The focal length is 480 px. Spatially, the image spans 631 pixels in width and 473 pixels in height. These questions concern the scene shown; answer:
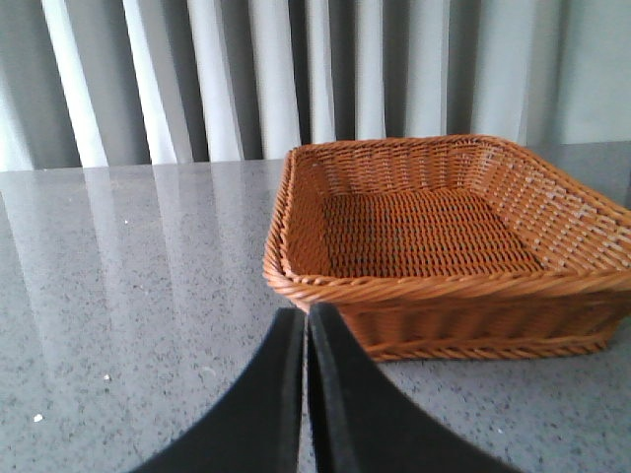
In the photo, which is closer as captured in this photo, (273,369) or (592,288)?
(273,369)

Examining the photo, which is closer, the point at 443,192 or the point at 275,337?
the point at 275,337

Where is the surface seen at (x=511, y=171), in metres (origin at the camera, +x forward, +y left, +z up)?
(0.479, -0.192, 0.042)

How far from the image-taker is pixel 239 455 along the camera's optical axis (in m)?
0.061

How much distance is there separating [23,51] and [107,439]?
2.269ft

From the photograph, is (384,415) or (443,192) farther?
(443,192)

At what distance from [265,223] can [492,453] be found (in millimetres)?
334

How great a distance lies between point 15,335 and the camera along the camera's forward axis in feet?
1.152

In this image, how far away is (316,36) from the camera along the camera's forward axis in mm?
708

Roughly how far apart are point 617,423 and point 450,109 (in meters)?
0.594

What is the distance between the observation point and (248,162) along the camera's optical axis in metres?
0.765

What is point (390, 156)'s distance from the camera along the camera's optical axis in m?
0.550

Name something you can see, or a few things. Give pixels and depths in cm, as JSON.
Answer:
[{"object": "brown basket", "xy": [434, 227], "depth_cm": 46.1}]

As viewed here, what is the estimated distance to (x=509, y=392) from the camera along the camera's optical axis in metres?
0.276

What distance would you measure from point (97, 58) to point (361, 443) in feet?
2.571

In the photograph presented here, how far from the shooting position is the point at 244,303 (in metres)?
0.373

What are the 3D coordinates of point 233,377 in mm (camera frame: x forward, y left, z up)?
(295, 50, -99)

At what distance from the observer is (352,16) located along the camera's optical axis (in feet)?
2.345
